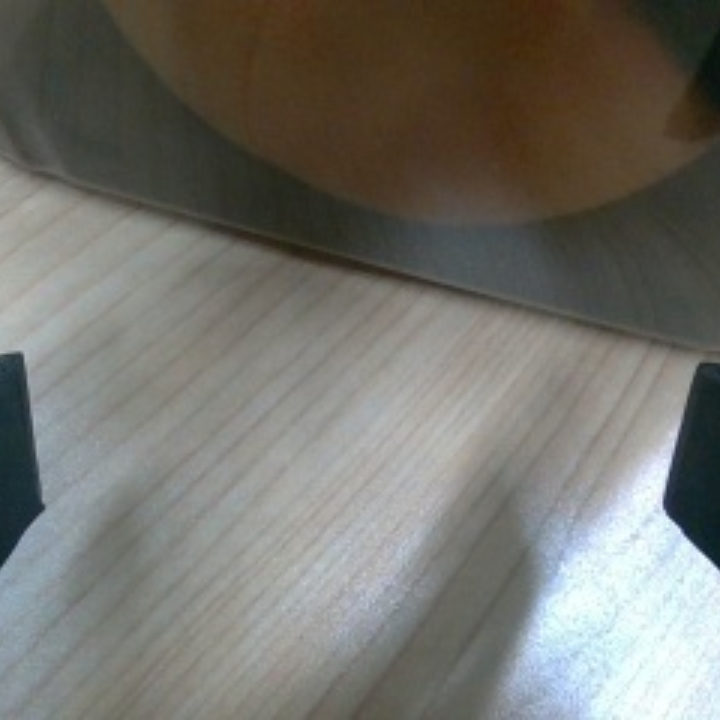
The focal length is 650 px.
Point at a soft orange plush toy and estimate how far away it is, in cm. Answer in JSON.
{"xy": [460, 112], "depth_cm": 7.7}
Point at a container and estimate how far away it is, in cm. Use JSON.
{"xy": [637, 166], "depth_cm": 7.7}
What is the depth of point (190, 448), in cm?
11.9
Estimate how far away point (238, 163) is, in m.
0.097
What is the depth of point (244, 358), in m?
0.127
